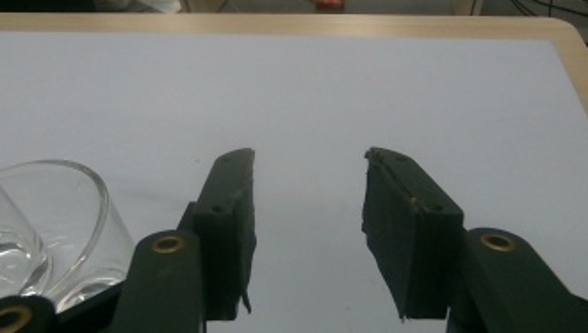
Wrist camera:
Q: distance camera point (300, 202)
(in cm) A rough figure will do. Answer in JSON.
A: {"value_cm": 24}
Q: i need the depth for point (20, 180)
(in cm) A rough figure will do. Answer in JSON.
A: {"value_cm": 16}
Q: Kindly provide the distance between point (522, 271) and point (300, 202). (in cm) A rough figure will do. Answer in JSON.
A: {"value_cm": 18}
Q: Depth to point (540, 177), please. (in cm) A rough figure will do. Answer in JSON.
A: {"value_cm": 24}
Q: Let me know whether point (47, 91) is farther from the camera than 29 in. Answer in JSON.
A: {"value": false}
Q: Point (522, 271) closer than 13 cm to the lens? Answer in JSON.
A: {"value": true}
